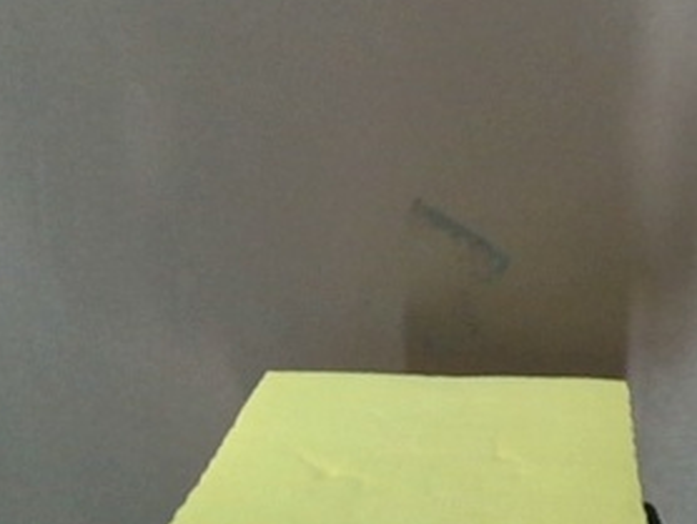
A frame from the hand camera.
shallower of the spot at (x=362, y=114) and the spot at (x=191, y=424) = the spot at (x=362, y=114)
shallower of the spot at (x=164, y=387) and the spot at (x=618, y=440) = the spot at (x=618, y=440)
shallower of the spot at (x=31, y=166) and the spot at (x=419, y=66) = the spot at (x=419, y=66)
